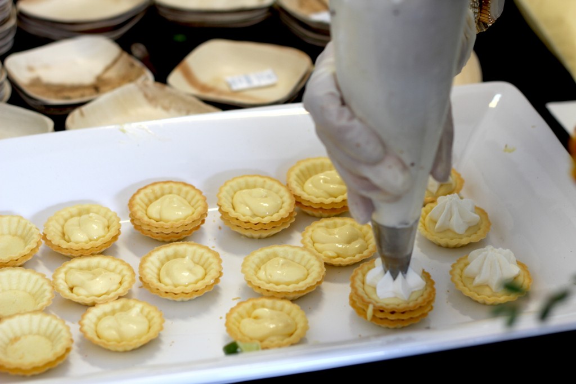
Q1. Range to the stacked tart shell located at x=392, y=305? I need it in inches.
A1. 25

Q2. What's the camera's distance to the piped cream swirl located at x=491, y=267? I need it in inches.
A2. 26

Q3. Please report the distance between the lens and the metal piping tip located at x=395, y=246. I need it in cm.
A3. 61

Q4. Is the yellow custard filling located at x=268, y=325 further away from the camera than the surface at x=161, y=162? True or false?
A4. False.

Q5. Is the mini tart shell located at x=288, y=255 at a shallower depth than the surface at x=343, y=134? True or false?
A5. False.

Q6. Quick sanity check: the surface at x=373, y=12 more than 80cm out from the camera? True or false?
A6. False.

